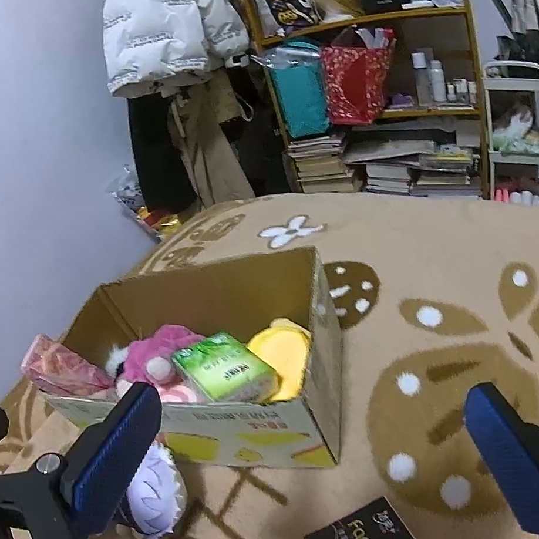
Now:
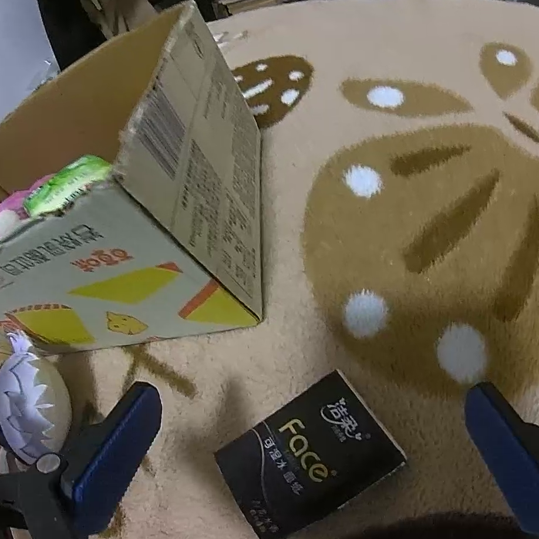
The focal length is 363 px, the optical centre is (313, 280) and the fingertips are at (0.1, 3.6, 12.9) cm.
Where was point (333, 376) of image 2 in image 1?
[381, 499]
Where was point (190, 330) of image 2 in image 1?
[289, 465]
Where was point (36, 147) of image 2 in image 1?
[166, 302]
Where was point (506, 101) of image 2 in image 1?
[511, 322]
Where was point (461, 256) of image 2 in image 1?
[463, 436]
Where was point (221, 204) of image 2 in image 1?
[329, 398]
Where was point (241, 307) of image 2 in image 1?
[330, 457]
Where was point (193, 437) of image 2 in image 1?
[285, 528]
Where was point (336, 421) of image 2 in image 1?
[381, 522]
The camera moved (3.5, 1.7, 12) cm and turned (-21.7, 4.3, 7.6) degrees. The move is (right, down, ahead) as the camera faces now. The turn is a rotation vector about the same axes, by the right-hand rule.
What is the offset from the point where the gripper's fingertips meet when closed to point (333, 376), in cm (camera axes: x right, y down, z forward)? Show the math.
Same point in image 1: (381, 499)
Lens distortion: too large to triangulate
Depth by eye ≈ 13.7 cm
Right of the camera = (x − centre x) × depth ÷ focal length = (333 − 313) × 13.7 ÷ 363 = 0.8 cm
Down from the camera = (y − centre y) × depth ÷ focal length = (376 − 280) × 13.7 ÷ 363 = 3.6 cm
From the fingertips = (right, down, depth) − fingertips = (0.8, 3.6, 13.7) − (0.1, 3.6, 12.9) = (0.7, 0.0, 0.8) cm
Between the fingers? maybe
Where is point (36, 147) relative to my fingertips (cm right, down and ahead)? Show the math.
Same point in image 1: (166, 302)
Lens distortion: too large to triangulate
Depth by eye ≈ 20.3 cm
Right of the camera ≈ -21.2 cm
Down from the camera ≈ -10.2 cm
From the fingertips = (right, down, depth) − fingertips = (-21.2, -10.2, 20.3) − (0.1, 3.6, 12.9) = (-21.3, -13.8, 7.4) cm
Between the fingers? no
